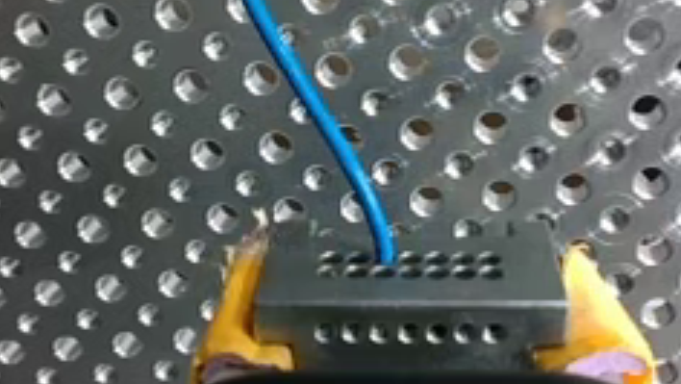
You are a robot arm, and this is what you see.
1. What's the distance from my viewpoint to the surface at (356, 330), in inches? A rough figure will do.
Roughly 5 in.
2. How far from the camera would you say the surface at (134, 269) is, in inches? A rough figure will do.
I'd estimate 11 in.
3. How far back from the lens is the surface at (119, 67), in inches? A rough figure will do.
I'd say 9 in.
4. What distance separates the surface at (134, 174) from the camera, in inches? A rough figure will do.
That's 10 in.
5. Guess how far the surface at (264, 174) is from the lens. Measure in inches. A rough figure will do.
Close to 10 in.
